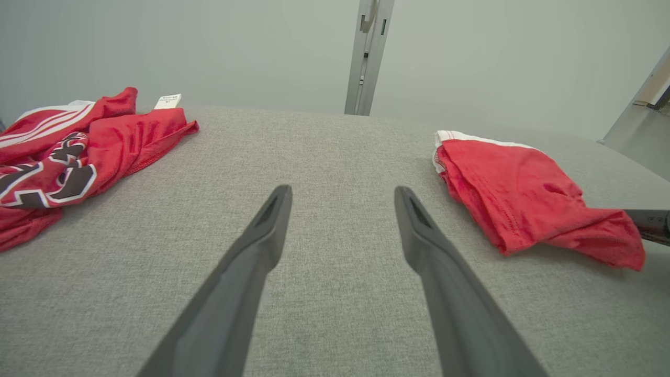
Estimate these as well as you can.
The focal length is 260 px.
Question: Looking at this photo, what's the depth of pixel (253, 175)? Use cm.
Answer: I'd say 26.5 cm.

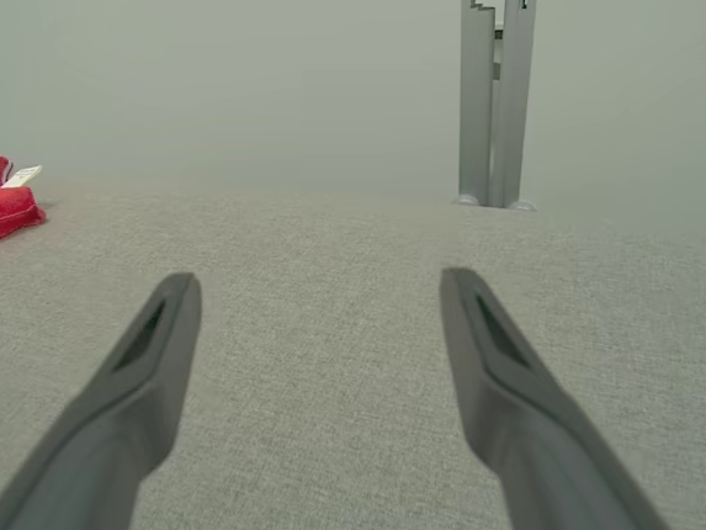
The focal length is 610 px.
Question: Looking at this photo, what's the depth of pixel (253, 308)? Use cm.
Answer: I'd say 35.6 cm.

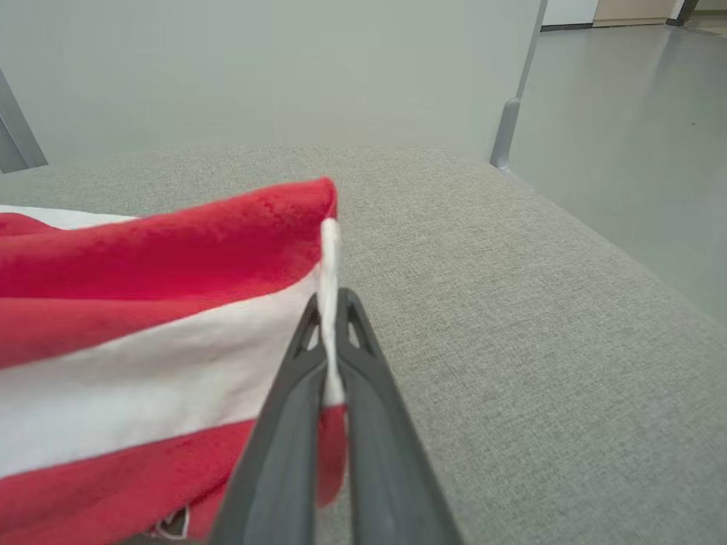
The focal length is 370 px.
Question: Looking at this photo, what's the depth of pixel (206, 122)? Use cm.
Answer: I'd say 63.1 cm.

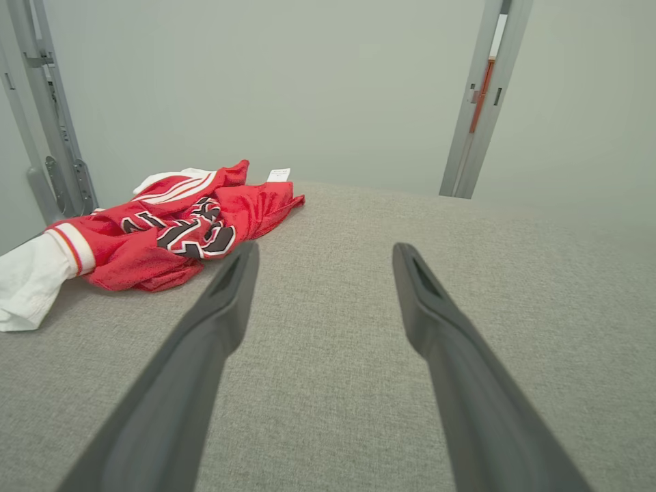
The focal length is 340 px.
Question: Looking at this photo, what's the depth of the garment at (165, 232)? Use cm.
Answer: I'd say 28.6 cm.

